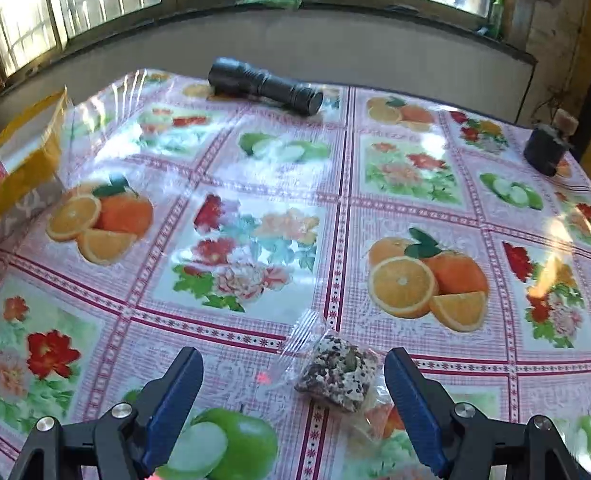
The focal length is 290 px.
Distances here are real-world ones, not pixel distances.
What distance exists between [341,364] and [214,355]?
0.065 metres

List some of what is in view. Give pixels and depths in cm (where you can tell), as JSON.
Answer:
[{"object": "black cylindrical torch", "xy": [266, 86], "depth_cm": 30.6}, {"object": "desk", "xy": [392, 179], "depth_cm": 23.3}, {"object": "yellow-rimmed cardboard box", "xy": [5, 188]}]

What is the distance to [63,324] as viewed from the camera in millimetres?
131

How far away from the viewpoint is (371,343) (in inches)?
5.64

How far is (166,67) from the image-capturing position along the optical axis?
86.8 cm

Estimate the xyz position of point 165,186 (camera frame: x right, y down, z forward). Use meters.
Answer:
(-0.099, -0.043, 0.208)

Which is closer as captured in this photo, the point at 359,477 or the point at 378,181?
the point at 359,477

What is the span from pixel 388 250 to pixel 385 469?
13.0 cm

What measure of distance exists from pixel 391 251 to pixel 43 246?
0.241 meters

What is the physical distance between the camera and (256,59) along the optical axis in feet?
2.804

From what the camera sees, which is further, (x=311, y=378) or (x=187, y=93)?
(x=187, y=93)

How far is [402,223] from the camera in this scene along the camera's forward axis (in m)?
0.201

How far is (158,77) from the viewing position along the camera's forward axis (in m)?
0.336

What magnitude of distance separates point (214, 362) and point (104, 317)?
7.4 cm

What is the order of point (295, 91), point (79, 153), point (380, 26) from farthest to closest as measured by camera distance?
point (380, 26) > point (295, 91) > point (79, 153)

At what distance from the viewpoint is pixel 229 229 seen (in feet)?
0.632

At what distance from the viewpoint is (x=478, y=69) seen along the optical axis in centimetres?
74.7

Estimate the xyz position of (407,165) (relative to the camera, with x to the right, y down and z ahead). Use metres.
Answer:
(0.100, -0.069, 0.247)
